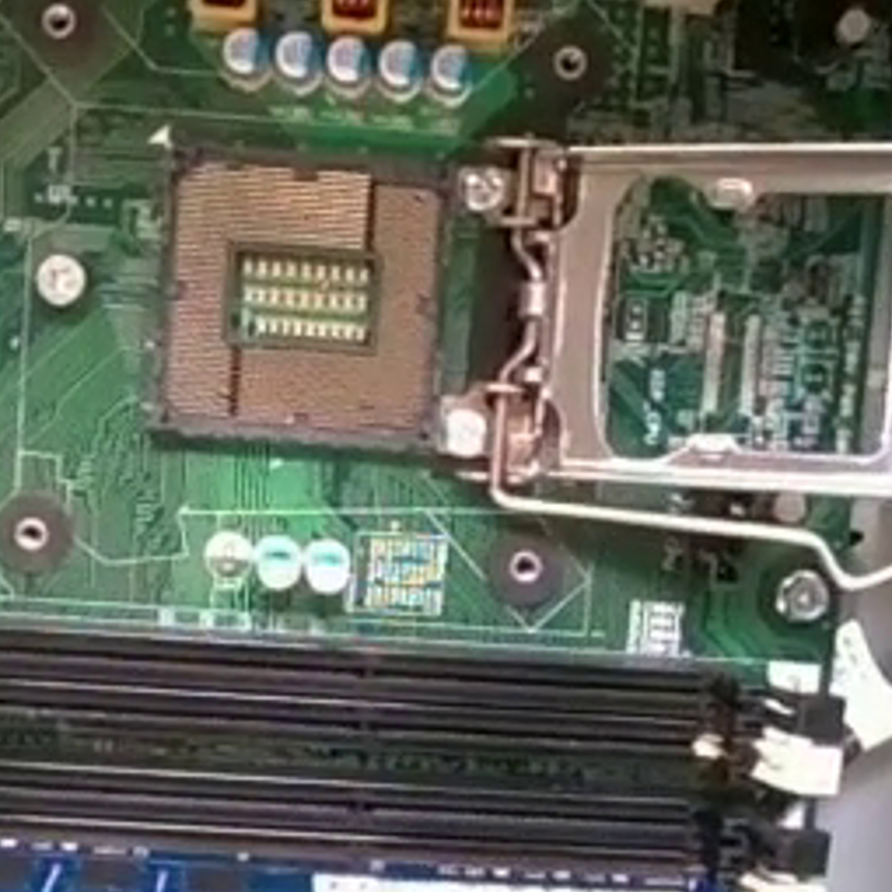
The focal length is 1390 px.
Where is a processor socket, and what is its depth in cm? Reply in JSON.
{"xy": [299, 299], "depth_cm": 20.4}
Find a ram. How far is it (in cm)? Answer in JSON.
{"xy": [260, 886], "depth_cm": 19.2}
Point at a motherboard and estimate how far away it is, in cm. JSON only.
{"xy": [50, 470], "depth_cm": 20.7}
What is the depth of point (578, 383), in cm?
20.0
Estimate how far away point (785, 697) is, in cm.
19.9
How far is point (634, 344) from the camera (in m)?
0.206
